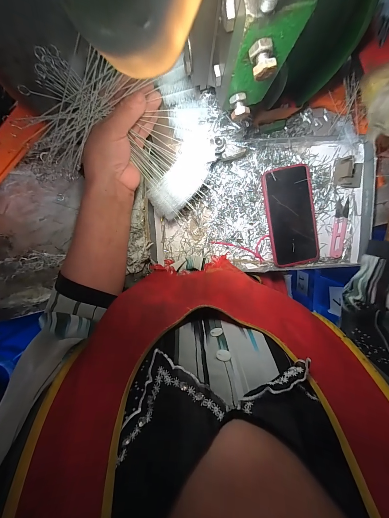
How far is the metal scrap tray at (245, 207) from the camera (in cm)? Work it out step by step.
Opposite edges: (154, 216), (374, 209)
True size ≈ 36.2 cm
Size in the image = √((374 - 154)² + (216 - 209)²) = 220 px
Focal length ≈ 230 px
Distance from the camera = focal length × true size / size in the image = 230 × 36.2 / 220 = 37.8 cm
